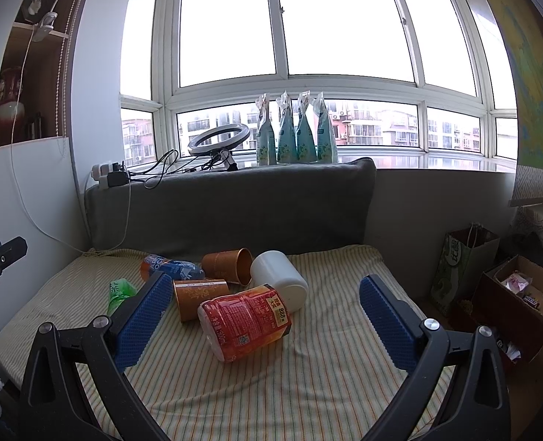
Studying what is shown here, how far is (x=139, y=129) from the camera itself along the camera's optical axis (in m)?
0.99

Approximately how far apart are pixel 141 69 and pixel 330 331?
1440mm

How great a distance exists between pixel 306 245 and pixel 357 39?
1.33m

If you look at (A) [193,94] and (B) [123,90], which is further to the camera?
(A) [193,94]

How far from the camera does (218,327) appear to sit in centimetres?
22.1

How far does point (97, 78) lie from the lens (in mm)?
542

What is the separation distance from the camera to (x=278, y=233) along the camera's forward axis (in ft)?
1.80

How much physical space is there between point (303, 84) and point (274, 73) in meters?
0.17

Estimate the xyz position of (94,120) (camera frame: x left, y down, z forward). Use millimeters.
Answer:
(646, -359, 586)

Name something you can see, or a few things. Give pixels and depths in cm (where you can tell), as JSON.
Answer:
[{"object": "white cup", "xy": [281, 278], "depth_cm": 31.7}, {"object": "grey cushion", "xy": [233, 206], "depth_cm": 53.2}, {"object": "ring light", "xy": [218, 139]}, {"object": "striped cloth", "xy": [300, 390], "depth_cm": 20.2}, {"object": "open box", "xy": [518, 294]}, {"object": "red cup", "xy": [246, 320], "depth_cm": 23.6}]

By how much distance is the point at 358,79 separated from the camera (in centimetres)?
107.1

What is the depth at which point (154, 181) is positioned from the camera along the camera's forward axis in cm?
52.1

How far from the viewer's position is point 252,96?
3.677 ft

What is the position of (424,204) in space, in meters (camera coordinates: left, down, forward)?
(-0.414, -0.038, 0.514)

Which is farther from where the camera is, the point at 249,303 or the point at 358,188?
the point at 358,188

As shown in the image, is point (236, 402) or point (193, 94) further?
point (193, 94)

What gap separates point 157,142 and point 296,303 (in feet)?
4.05

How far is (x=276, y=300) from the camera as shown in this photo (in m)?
0.27
